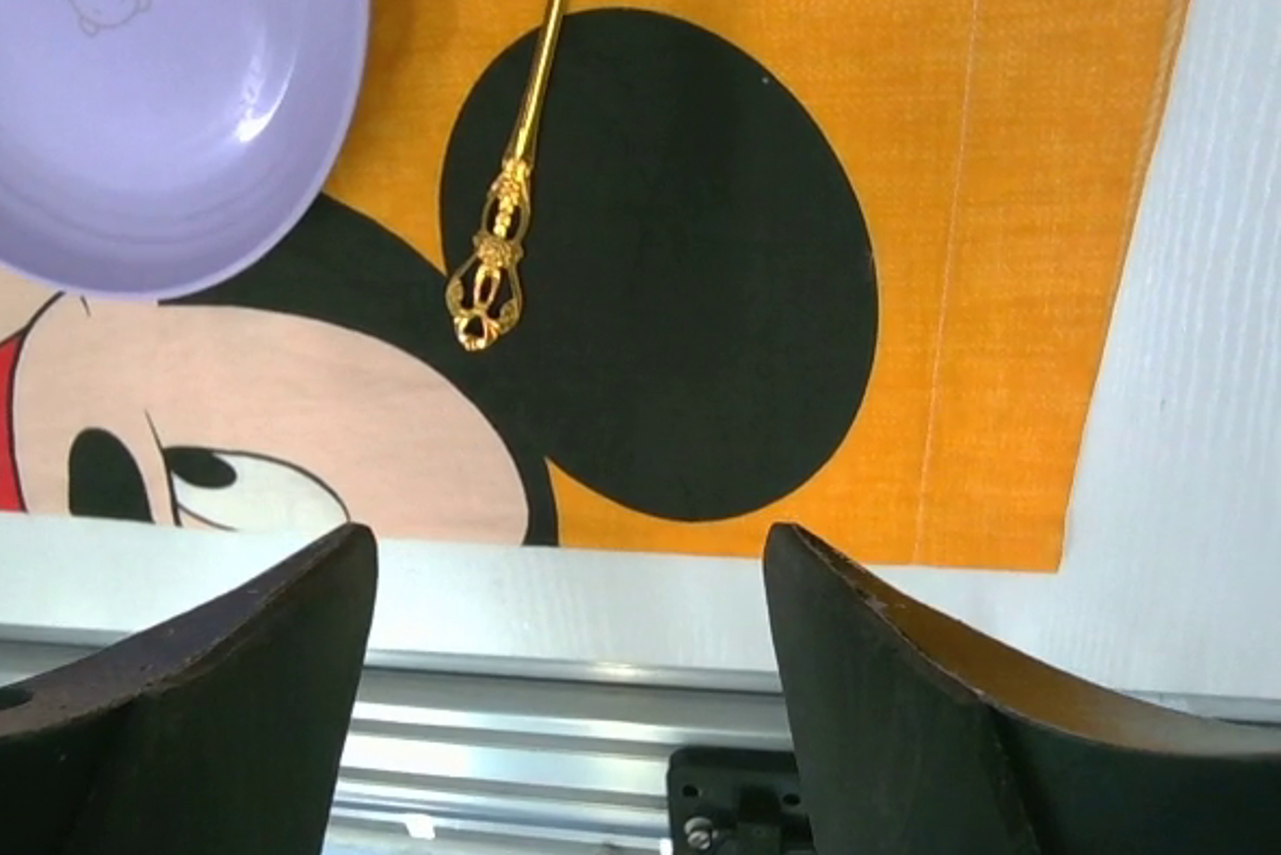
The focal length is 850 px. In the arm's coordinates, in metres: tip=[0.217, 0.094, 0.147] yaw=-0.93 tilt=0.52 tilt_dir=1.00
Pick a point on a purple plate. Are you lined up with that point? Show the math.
Purple plate: at (128, 68)
Spot straight below the gripper: (655, 327)
Offset right in the picture: about -0.170 m
Offset up in the picture: about 0.075 m
Picture right, in the arm's axes = (cos(yaw), sin(yaw)) = (cos(-0.93), sin(-0.93)) = (0.598, -0.802)
Picture up, in the arm's axes = (-sin(yaw), cos(yaw)) = (0.802, 0.598)
Move = offset right * picture right + offset up * picture up = -0.170 * (0.598, -0.802) + 0.075 * (0.802, 0.598) = (-0.042, 0.181) m
Target = tip + move = (0.217, 0.094) + (-0.042, 0.181) = (0.175, 0.275) m
Distance to move = sqrt((-0.042)^2 + 0.181^2) = 0.186 m
Lined up (within 0.02 m)? 0.186 >= 0.02, so no
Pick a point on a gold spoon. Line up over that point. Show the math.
Gold spoon: at (485, 310)
Spot straight below the gripper: (655, 327)
Offset right in the picture: about -0.056 m
Offset up in the picture: about 0.002 m
Picture right, in the arm's axes = (cos(yaw), sin(yaw)) = (cos(-0.93), sin(-0.93)) = (0.598, -0.802)
Picture up, in the arm's axes = (-sin(yaw), cos(yaw)) = (0.802, 0.598)
Move = offset right * picture right + offset up * picture up = -0.056 * (0.598, -0.802) + 0.002 * (0.802, 0.598) = (-0.032, 0.046) m
Target = tip + move = (0.217, 0.094) + (-0.032, 0.046) = (0.185, 0.140) m
Distance to move = sqrt((-0.032)^2 + 0.046^2) = 0.056 m
Lined up before the move (within 0.02 m)? 0.056 >= 0.02, so no
